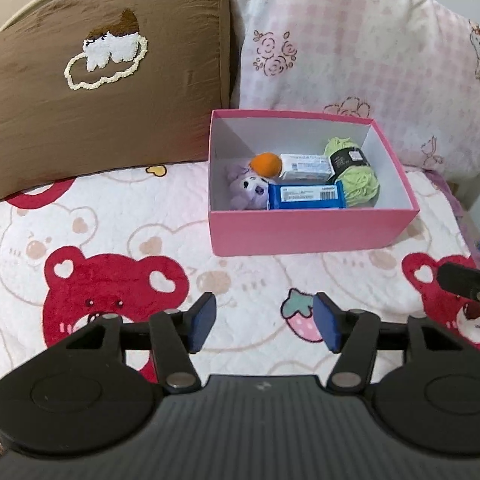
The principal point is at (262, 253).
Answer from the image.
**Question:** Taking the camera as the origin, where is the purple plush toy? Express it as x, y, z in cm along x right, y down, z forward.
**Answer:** -2.3, -6.5, 41.7

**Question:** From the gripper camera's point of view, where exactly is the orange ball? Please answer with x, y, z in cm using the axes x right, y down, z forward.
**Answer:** 0.8, -10.4, 42.3

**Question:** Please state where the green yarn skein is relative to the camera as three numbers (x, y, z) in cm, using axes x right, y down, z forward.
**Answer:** 14.4, -9.1, 41.7

